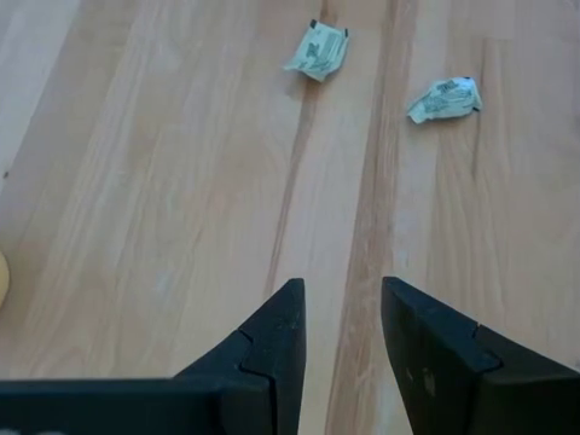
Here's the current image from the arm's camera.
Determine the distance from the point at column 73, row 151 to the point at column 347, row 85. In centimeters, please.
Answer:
19.4 cm
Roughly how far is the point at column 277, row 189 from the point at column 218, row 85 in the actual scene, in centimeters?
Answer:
9.1 cm
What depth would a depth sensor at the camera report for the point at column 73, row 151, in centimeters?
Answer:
27.1 cm
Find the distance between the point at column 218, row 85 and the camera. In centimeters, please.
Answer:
28.0 cm
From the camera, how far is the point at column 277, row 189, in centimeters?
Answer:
25.4 cm
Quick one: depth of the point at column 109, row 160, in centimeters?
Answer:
26.7 cm
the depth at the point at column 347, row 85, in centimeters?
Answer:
27.4 cm
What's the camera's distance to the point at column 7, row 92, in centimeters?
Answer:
28.8 cm
